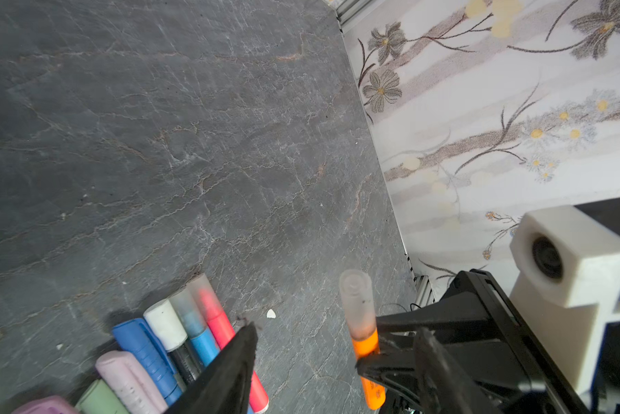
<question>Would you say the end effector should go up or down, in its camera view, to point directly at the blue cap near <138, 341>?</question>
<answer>Down</answer>
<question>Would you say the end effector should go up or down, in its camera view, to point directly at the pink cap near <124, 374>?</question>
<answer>Down</answer>
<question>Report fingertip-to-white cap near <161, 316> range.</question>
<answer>14.4 centimeters</answer>
